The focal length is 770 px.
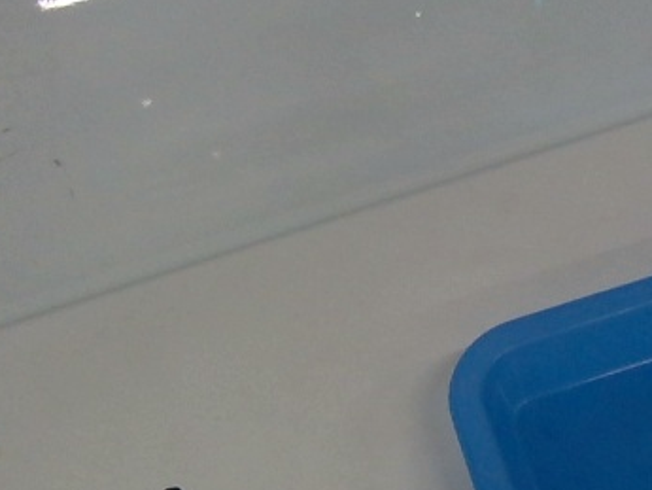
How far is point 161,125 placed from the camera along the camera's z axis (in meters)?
0.420

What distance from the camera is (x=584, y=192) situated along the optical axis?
0.398 metres

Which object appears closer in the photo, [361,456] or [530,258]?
[361,456]

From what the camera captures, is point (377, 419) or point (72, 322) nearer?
point (377, 419)

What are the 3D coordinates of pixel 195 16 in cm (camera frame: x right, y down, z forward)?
(-6.1, -10.9, 39.7)

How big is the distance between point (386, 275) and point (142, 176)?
14.1 centimetres

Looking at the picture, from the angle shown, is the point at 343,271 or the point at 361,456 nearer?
the point at 361,456

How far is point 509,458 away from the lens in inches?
11.11

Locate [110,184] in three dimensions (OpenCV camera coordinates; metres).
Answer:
(-0.112, -0.030, 0.433)

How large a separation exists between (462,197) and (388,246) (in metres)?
0.051

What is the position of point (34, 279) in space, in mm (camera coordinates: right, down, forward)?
(-158, 21, 450)

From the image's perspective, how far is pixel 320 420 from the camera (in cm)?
34.4

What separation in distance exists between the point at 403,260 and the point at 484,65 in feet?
0.386

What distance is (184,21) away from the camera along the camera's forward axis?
0.398m

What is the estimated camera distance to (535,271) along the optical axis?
369 mm

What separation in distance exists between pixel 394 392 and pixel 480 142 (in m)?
0.169

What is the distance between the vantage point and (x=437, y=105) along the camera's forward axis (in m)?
0.429

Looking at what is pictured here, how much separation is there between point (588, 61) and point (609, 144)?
4.9 centimetres

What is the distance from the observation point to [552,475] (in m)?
0.292

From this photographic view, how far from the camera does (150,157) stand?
0.428m

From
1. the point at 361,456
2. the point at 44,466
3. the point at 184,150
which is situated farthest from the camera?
the point at 184,150

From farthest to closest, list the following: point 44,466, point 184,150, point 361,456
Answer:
point 184,150, point 44,466, point 361,456

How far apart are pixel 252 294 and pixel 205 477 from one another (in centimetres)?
10.5
